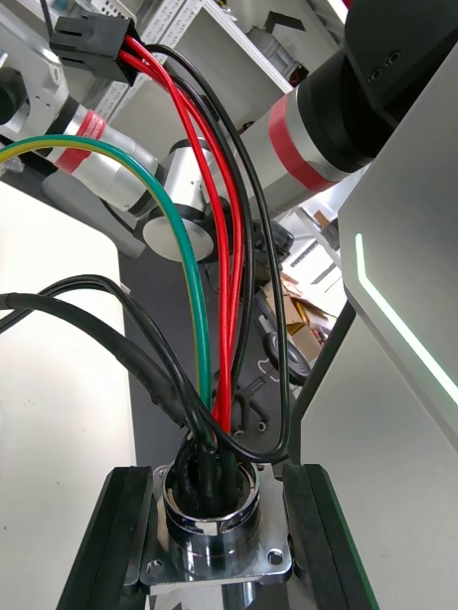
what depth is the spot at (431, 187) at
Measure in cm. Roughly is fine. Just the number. 14
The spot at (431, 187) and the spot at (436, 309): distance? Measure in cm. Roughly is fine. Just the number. 4
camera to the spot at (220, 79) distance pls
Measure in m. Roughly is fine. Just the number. 2.67
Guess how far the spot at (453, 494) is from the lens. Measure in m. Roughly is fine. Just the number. 0.14
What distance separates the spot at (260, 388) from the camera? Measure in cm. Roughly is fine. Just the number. 236
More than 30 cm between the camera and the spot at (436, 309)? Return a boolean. false
